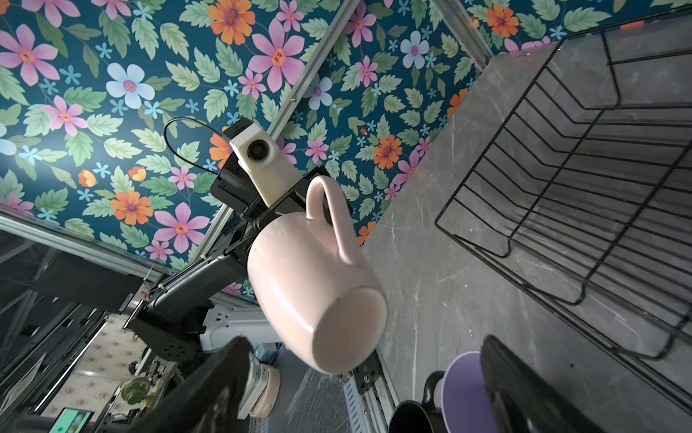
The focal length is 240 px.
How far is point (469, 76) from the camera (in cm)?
77.1
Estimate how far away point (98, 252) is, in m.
0.62
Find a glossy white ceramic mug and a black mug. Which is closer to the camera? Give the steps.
Glossy white ceramic mug: at (315, 284), depth ≈ 14.0 cm
Black mug: at (416, 417), depth ≈ 33.0 cm
Comparison: 14.0 < 33.0
Closer to the camera: glossy white ceramic mug
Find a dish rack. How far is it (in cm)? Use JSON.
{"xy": [573, 196], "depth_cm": 36.7}
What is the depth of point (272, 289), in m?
0.15
